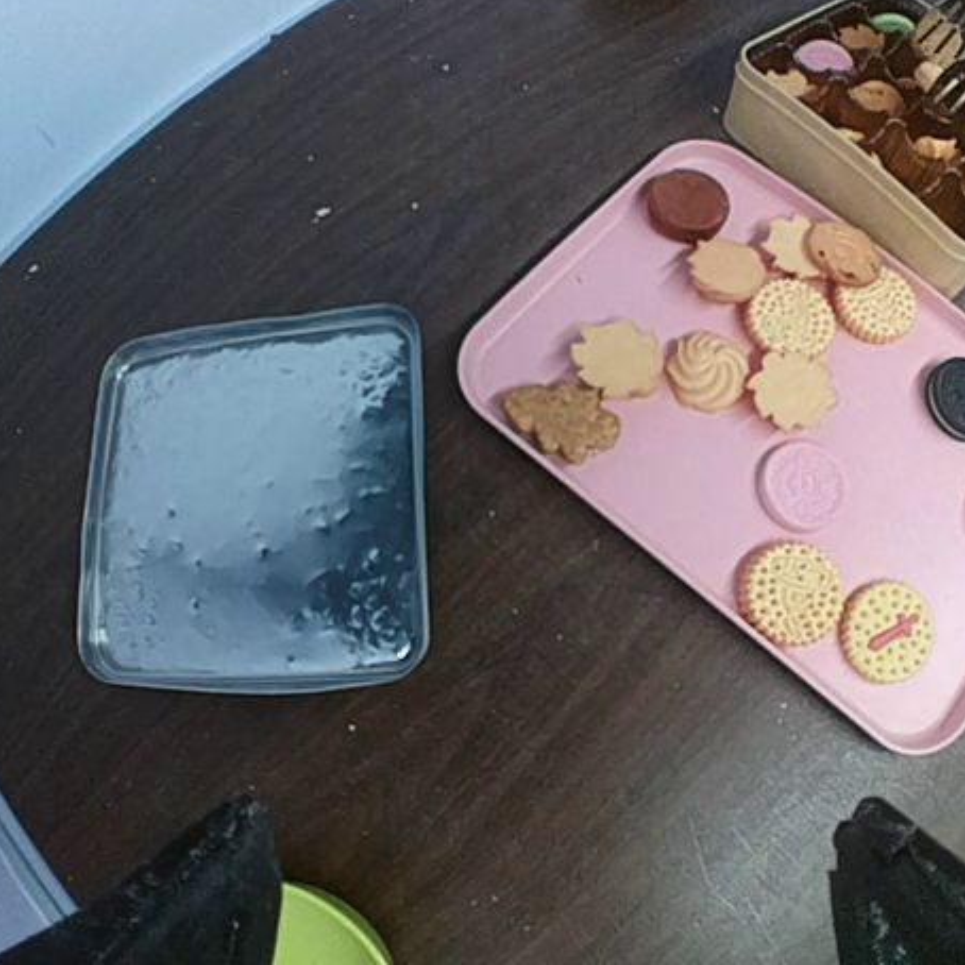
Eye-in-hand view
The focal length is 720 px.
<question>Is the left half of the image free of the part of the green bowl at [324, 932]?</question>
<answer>no</answer>
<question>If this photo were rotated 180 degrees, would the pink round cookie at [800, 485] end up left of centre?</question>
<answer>yes</answer>
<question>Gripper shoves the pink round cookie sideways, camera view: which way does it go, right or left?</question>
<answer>right</answer>
